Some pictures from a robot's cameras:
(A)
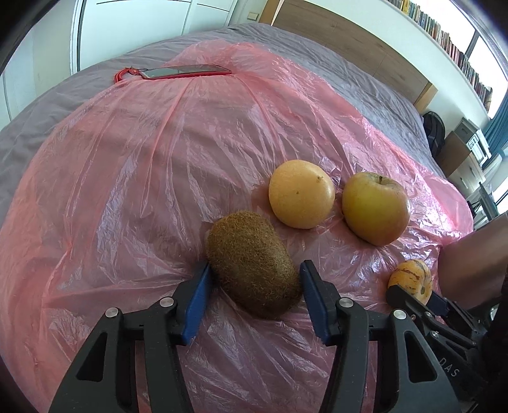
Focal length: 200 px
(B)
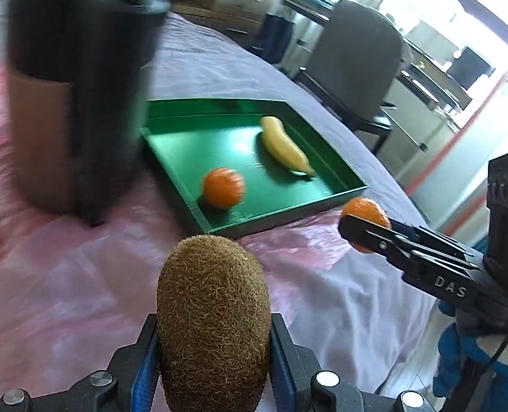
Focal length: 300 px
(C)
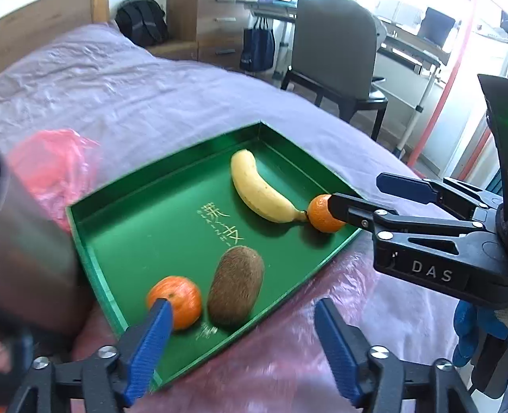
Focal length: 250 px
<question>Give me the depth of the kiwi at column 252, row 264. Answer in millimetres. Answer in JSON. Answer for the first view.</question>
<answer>{"estimate_mm": 95}</answer>
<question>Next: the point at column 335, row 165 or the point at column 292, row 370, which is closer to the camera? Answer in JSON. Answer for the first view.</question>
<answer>{"estimate": "point at column 292, row 370"}</answer>
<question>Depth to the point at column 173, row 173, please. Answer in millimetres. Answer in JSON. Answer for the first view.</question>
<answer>{"estimate_mm": 122}</answer>
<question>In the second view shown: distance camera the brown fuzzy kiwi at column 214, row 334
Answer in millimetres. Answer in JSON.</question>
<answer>{"estimate_mm": 84}</answer>
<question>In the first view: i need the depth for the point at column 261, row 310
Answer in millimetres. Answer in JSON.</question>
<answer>{"estimate_mm": 94}</answer>
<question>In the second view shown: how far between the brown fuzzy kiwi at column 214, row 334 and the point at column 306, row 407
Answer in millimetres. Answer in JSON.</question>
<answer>{"estimate_mm": 36}</answer>
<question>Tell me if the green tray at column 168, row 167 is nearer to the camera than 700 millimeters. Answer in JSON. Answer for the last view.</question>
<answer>{"estimate": true}</answer>
